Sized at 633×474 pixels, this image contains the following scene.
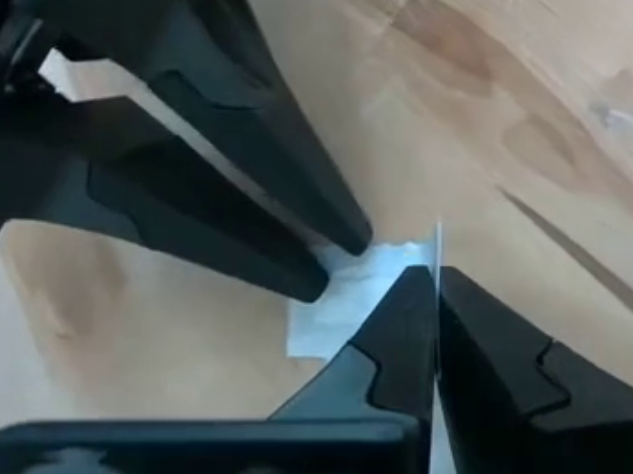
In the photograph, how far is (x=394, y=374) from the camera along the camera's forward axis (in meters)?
0.068

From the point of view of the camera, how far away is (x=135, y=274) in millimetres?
174

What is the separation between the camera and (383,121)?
5.18 inches

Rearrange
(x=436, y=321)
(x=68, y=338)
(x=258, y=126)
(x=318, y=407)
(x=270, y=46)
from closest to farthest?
(x=318, y=407), (x=436, y=321), (x=258, y=126), (x=270, y=46), (x=68, y=338)

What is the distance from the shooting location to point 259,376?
0.142m

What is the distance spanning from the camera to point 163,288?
6.54 inches

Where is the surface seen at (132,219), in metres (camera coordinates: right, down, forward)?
(-0.036, -0.004, 0.123)

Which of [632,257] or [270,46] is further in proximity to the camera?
[270,46]

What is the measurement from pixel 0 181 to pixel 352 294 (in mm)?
71

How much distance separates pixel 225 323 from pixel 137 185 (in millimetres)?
45

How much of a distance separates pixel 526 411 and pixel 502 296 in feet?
0.160

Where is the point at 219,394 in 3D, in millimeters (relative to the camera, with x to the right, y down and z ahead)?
(-22, 37, 148)

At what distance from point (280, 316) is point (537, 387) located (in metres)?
0.083

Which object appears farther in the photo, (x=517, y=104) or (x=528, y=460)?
(x=517, y=104)

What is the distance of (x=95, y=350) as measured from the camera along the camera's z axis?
17.9 cm

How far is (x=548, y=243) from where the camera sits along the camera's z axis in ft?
0.347

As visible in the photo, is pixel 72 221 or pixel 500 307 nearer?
pixel 500 307

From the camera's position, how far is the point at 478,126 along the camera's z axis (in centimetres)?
11.7

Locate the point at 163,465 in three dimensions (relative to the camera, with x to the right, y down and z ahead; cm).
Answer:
(-0.9, 1.4, 3.8)

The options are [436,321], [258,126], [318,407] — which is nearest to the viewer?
[318,407]

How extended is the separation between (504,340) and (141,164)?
8.5 centimetres

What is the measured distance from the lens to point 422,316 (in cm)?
8.5

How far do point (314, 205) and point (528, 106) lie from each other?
46 millimetres
